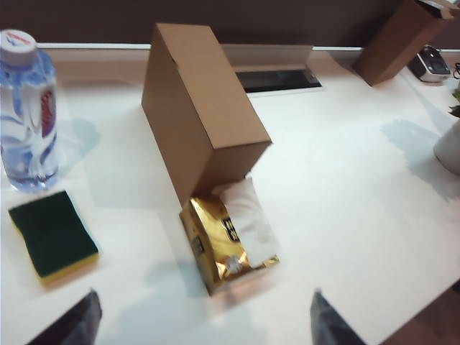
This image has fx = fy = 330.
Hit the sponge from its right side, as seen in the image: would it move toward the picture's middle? No
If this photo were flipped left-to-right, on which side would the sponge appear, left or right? Right
